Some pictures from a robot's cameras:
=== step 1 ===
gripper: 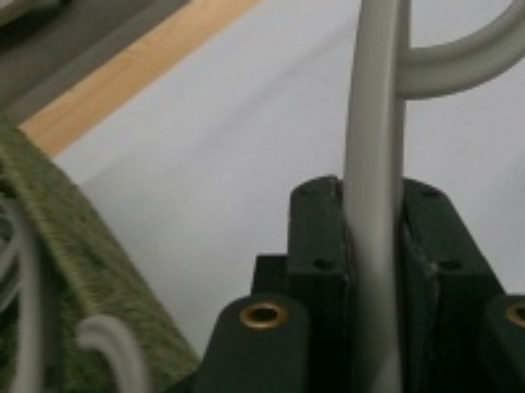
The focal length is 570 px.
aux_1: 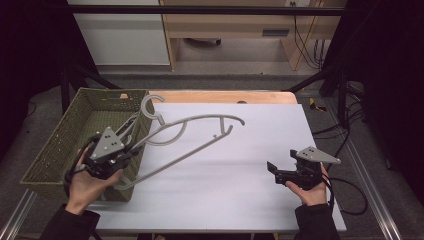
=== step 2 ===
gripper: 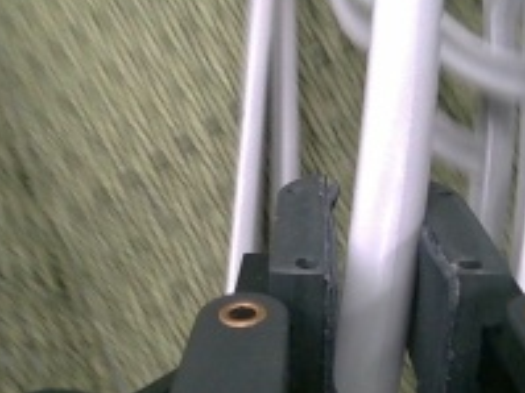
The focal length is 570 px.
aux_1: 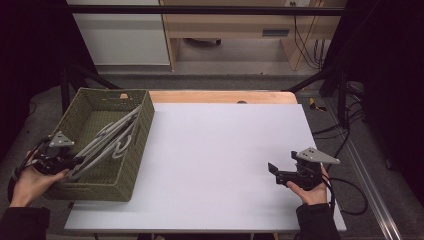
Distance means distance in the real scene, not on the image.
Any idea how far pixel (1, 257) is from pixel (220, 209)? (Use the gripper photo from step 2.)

About 7.5 cm

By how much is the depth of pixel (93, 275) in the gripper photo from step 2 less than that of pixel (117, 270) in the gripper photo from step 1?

8.4 cm

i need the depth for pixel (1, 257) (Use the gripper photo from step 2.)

About 19.7 cm

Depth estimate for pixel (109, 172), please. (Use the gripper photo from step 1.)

About 42.8 cm

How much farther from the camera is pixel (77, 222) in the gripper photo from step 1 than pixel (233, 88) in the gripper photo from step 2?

8.2 cm

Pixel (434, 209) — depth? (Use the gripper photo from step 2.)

About 9.3 cm

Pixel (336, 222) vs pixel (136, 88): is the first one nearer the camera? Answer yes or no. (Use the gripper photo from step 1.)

Yes

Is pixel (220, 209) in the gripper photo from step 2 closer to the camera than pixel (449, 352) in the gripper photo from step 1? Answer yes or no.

No

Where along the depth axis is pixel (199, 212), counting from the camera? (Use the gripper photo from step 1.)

About 38.0 cm

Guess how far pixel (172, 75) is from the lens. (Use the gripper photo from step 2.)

About 23.4 cm

